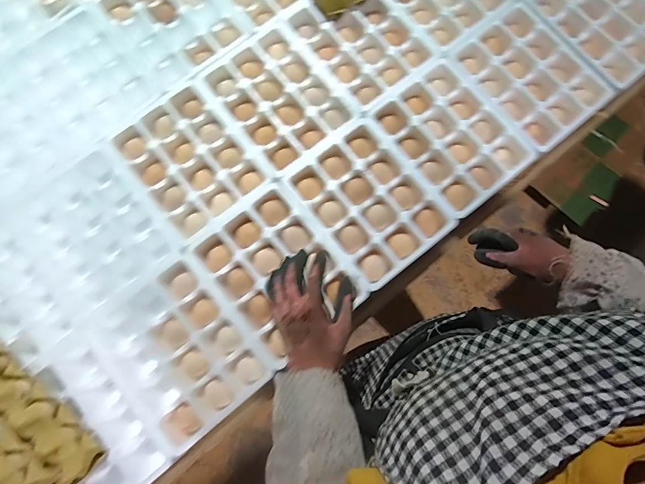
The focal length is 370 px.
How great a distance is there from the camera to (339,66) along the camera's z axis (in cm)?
67.6

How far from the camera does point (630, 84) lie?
2.098 feet

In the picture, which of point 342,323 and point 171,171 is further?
point 171,171

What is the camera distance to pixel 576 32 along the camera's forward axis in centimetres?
68.3

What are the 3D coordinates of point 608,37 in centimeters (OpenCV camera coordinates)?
(54.7, -39.0, 65.7)

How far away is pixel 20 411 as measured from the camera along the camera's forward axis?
51.5 centimetres

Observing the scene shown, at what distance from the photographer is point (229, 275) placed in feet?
1.983

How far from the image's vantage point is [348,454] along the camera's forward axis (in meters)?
0.372

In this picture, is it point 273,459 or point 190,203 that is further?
point 190,203

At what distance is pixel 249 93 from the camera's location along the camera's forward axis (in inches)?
25.58

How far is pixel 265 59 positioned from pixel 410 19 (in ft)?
0.915

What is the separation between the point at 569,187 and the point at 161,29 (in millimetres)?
1478

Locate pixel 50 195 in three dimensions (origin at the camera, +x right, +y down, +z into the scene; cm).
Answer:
(-45.6, -8.0, 65.7)

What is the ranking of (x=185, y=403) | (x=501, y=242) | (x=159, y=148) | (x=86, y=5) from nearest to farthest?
(x=501, y=242) < (x=185, y=403) < (x=159, y=148) < (x=86, y=5)

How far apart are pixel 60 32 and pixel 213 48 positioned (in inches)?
11.34

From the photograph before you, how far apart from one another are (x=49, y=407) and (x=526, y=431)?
0.601 metres

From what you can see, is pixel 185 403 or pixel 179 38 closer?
pixel 185 403

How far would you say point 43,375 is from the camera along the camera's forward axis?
22.90 inches

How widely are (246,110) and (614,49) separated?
710mm

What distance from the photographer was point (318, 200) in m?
0.612

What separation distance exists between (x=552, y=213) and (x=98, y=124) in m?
1.561

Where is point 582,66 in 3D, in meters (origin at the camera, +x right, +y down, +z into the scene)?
(0.489, -0.329, 0.649)

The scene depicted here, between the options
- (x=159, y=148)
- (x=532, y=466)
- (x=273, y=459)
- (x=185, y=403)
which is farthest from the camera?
(x=159, y=148)
